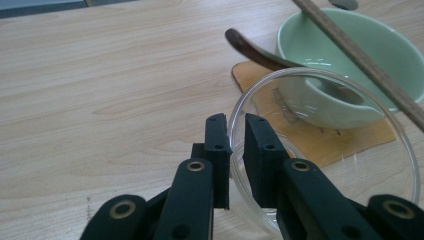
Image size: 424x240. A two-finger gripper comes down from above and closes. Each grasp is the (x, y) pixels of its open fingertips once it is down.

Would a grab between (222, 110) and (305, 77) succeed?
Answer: No

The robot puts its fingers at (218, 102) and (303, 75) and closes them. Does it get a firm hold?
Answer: No

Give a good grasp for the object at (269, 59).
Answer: [[185, 76], [316, 72]]

